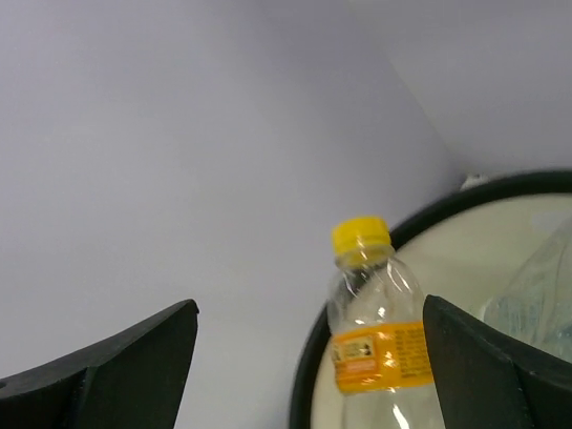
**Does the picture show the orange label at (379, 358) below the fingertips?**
Yes

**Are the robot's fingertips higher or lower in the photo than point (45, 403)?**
Higher

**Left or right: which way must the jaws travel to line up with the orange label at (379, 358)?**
Right

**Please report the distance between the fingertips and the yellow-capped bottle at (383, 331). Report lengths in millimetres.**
58 mm

